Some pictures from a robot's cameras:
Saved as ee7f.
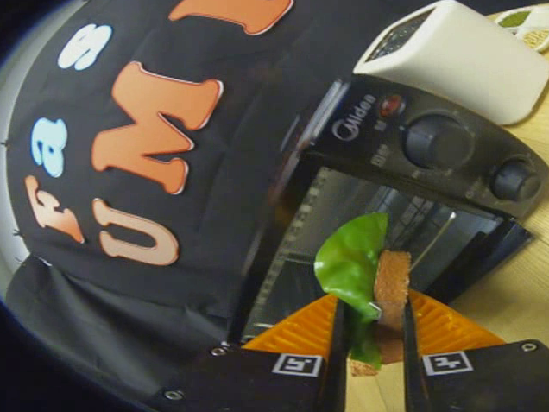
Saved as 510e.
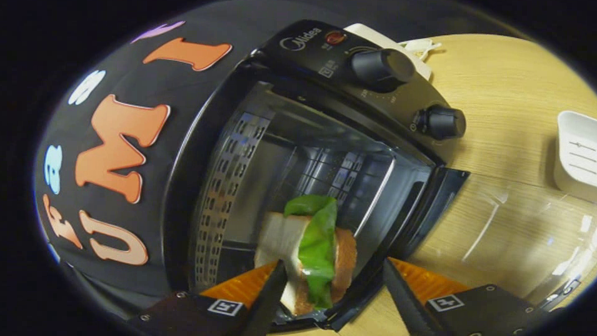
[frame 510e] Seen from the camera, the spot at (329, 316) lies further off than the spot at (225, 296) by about 86 millimetres.
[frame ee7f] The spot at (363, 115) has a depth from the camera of 126 millimetres.
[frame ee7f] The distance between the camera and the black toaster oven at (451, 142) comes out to 118 millimetres.
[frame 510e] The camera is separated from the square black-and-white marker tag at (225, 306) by 69 millimetres.
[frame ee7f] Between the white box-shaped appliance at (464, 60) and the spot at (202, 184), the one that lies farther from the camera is the spot at (202, 184).
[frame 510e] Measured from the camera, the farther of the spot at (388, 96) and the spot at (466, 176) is the spot at (466, 176).
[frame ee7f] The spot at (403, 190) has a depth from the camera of 149 millimetres.
